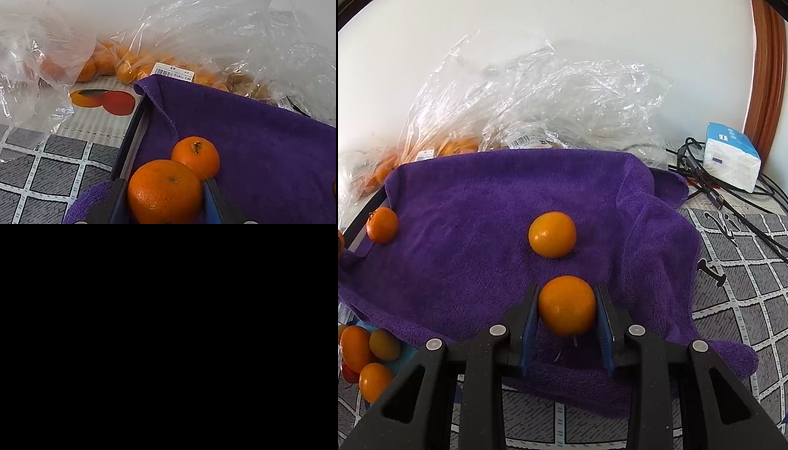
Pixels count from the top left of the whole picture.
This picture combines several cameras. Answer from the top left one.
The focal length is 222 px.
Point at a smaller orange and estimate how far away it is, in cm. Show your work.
Location: (196, 156)
Edge pixels: (177, 141), (218, 170)
Span in the image = √((218 − 177)² + (170 − 141)²) = 50 px
True span ≈ 4.1 cm
Depth = focal length × true span ÷ span in the image = 222 × 4.1 ÷ 50 = 18.2 cm
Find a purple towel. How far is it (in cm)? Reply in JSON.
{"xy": [270, 152], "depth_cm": 24.3}
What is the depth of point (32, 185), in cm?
15.1
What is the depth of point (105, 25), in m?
0.346
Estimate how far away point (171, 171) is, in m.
0.108
